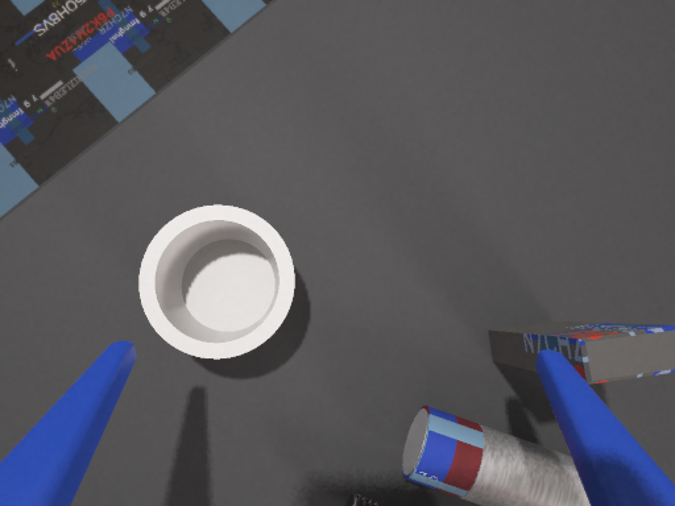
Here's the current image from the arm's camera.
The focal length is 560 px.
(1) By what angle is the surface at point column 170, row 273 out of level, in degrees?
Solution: 84
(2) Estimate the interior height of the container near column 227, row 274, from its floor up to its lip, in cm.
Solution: 2.3
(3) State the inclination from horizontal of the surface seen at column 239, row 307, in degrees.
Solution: 0
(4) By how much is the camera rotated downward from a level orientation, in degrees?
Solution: 83
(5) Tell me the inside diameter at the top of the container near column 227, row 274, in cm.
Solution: 3.2
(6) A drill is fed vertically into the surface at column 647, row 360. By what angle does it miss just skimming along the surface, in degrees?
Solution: 90
